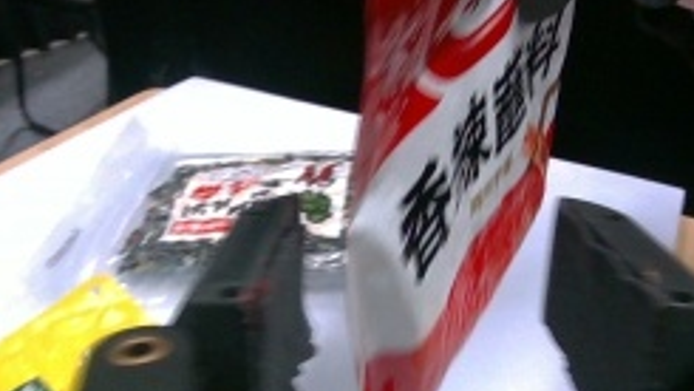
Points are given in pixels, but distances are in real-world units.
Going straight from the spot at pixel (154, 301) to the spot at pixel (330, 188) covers 5.4 inches.
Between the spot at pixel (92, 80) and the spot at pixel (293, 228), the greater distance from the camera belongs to the spot at pixel (92, 80).
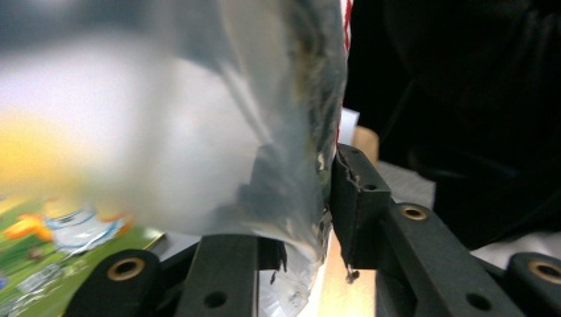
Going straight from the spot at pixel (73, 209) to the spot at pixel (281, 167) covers 8.3 inches.
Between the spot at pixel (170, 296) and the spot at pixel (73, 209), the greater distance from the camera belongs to the spot at pixel (73, 209).
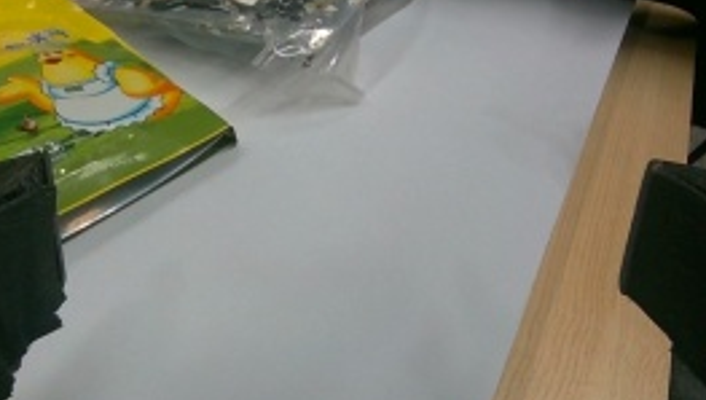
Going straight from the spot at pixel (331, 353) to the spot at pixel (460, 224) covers 3.0 inches.
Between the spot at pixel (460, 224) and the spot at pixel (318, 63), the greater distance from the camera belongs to the spot at pixel (318, 63).
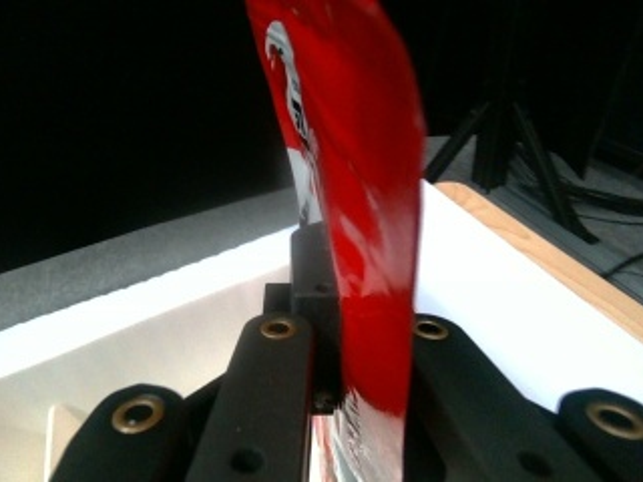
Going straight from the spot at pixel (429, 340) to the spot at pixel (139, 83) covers 42.2 inches.
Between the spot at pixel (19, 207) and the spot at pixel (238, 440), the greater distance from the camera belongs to the spot at pixel (19, 207).
